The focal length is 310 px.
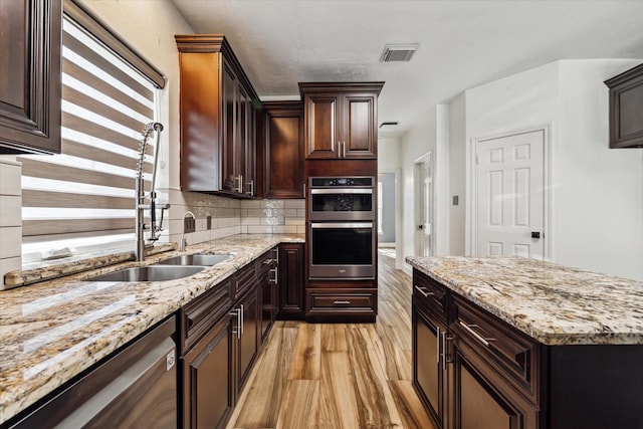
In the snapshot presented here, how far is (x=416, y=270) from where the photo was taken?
186 cm

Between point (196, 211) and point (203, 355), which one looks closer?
point (203, 355)

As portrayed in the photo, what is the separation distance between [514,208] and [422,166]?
7.10ft

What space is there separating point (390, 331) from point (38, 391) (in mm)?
2884

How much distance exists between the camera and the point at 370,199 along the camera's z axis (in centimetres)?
317

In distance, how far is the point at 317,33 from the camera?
8.58 feet

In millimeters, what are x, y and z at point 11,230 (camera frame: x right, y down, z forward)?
(-1109, 58, 1116)

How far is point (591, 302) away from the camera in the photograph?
0.95 m

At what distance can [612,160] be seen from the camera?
10.5 feet

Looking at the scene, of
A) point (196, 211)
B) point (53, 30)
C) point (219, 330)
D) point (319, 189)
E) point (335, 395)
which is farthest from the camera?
point (319, 189)

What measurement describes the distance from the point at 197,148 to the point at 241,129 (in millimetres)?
663

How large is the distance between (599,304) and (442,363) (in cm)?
70

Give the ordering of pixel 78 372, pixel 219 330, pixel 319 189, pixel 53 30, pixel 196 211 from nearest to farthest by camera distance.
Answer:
pixel 78 372 → pixel 53 30 → pixel 219 330 → pixel 196 211 → pixel 319 189

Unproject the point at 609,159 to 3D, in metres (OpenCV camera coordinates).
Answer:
(2.96, -0.57, 3.21)

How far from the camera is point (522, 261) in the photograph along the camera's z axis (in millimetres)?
1718

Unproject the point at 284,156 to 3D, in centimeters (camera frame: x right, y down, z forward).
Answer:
(-43, -68, 365)

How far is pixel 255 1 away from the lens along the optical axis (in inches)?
87.1

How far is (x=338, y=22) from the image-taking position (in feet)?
8.09

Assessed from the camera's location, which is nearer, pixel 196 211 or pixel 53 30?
pixel 53 30

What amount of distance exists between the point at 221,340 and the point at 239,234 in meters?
2.41

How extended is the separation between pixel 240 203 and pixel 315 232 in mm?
1212

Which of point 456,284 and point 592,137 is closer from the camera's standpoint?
point 456,284

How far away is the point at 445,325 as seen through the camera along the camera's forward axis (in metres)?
1.40
